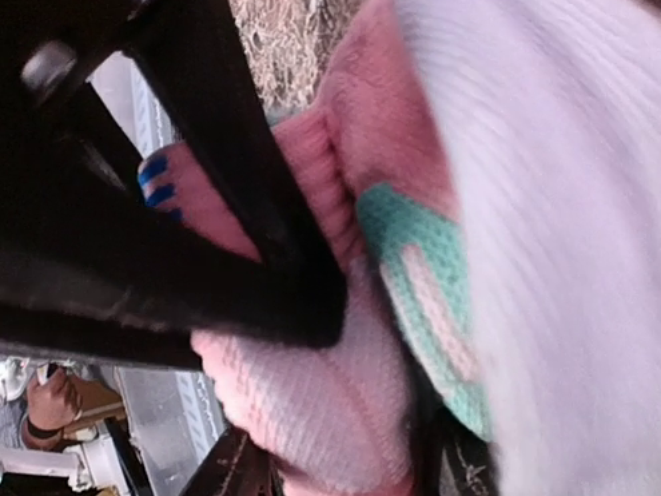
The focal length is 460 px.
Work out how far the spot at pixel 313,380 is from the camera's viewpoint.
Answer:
Depth: 7.0 cm.
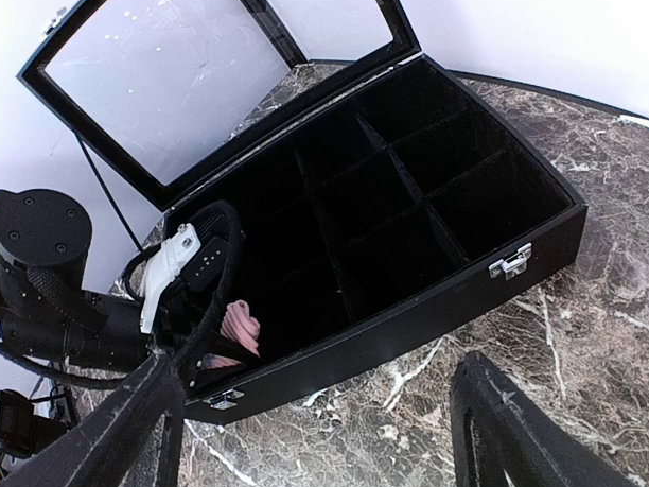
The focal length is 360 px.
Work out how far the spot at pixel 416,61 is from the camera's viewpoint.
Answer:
Depth: 33.5 cm.
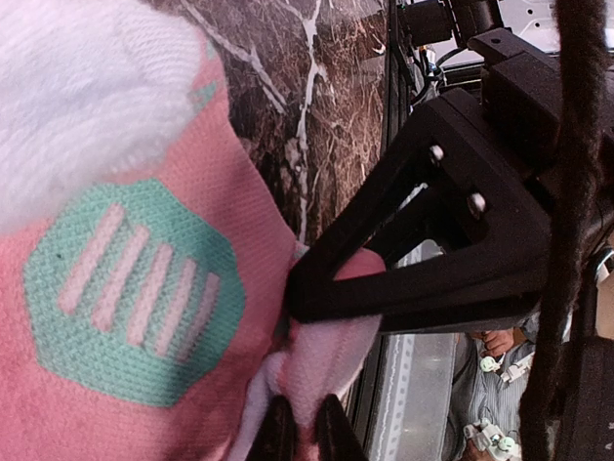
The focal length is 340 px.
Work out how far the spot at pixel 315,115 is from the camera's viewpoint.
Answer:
Depth: 16.2 cm.
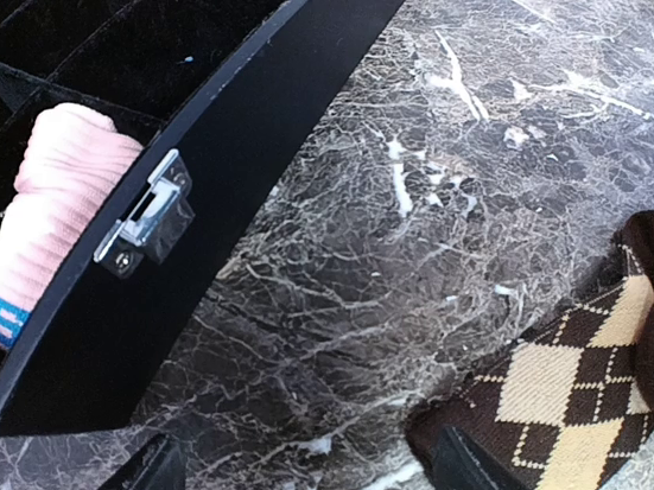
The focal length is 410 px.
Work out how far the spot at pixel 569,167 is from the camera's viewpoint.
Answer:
Depth: 18.3 cm.
